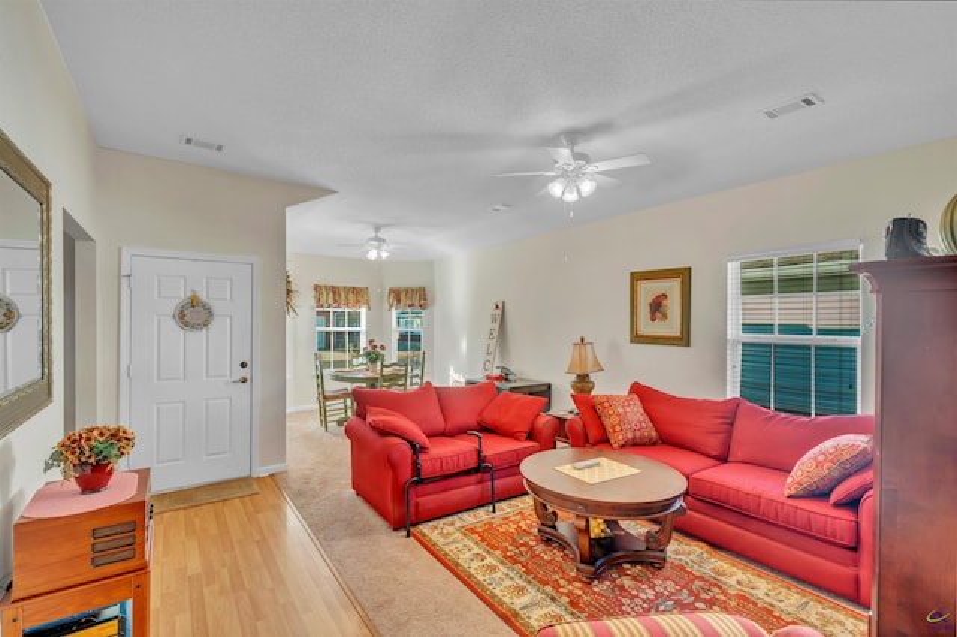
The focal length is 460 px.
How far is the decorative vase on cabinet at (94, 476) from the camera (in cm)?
186.4
